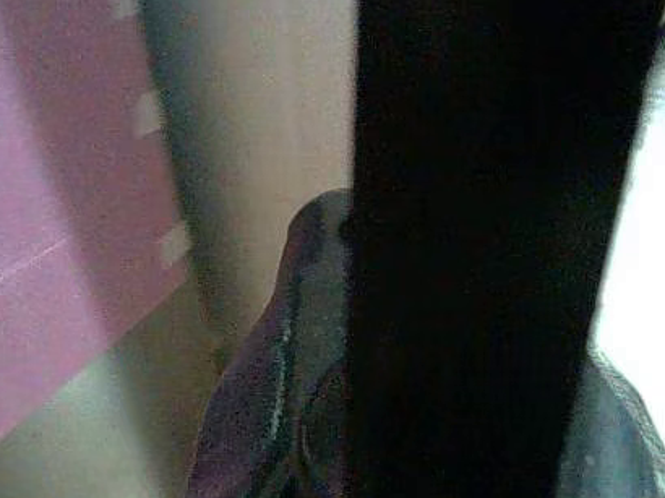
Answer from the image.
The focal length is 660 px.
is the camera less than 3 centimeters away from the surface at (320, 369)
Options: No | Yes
No
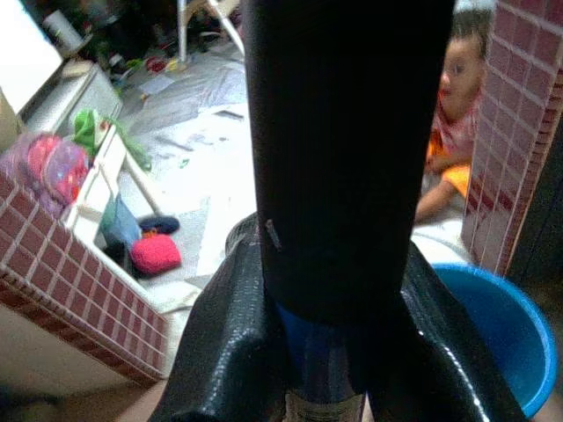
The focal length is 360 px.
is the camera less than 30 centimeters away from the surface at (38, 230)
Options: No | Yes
No
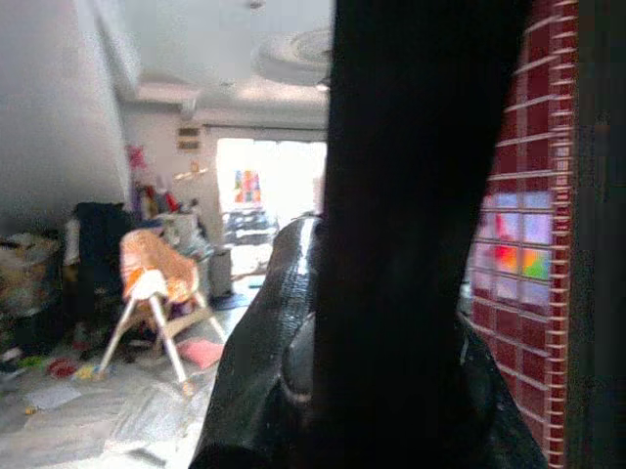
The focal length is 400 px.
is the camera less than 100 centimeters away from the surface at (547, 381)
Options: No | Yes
Yes
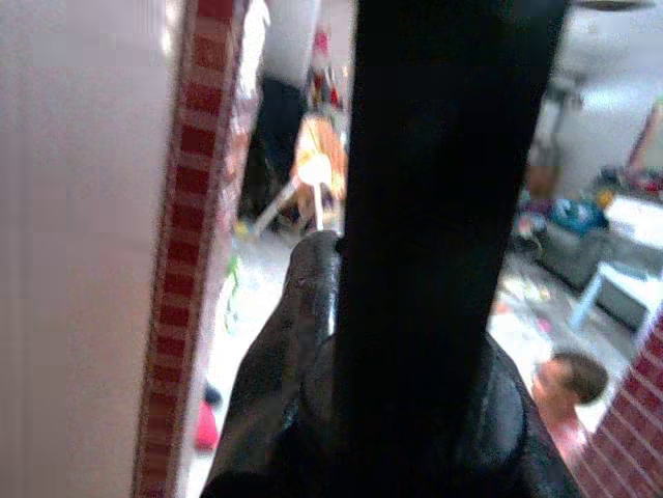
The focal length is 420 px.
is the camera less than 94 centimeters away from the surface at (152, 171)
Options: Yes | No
Yes
